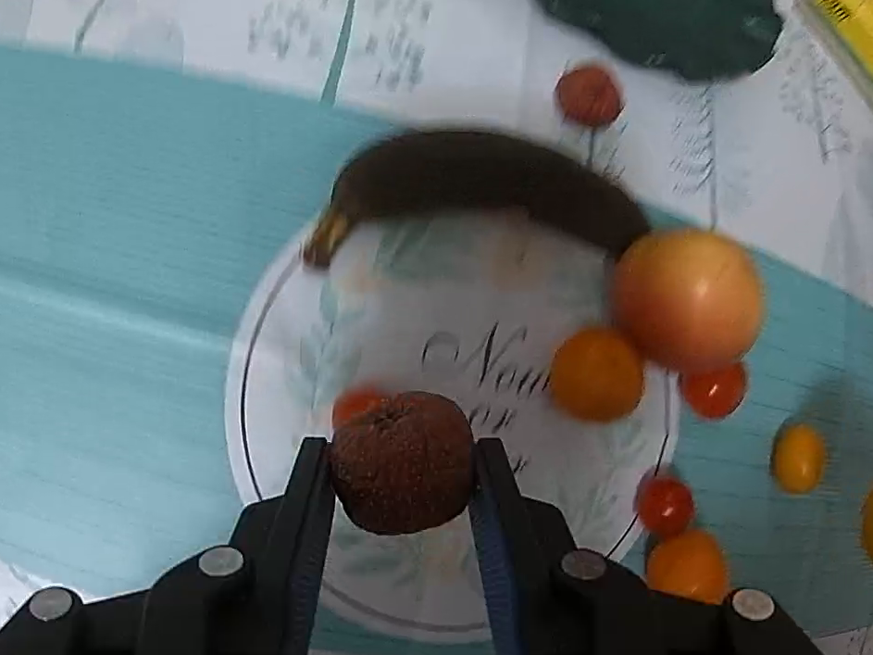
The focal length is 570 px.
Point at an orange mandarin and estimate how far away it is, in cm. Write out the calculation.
Location: (598, 373)
Edges: (597, 325), (597, 422)
Size in the image = 422 − 325 = 97 px
Physical size ≈ 3.9 cm
Distance = focal length × physical size / size in the image = 570 × 3.9 / 97 = 22.9 cm
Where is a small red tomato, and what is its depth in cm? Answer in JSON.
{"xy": [663, 504], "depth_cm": 22.0}
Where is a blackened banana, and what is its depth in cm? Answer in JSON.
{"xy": [488, 185], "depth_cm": 21.8}
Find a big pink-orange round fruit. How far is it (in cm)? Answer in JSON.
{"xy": [688, 298], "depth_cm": 19.1}
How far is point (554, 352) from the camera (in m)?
0.240
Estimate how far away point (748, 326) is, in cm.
19.1
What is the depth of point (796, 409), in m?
0.265
